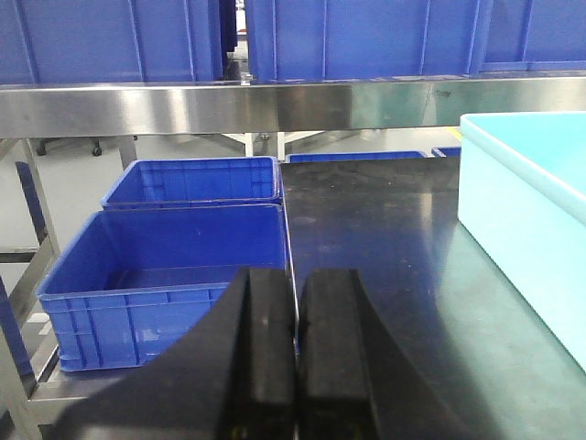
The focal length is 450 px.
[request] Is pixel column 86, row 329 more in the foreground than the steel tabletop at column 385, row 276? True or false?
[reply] false
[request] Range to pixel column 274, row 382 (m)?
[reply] The camera is 0.080 m from pixel column 274, row 382.
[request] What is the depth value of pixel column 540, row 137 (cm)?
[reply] About 43.3 cm from the camera.
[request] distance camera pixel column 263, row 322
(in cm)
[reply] It's about 9.5 cm away.
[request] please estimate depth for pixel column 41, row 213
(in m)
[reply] It's roughly 1.280 m from the lens.
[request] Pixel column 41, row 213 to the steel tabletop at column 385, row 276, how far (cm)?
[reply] Estimated: 118.7 cm.
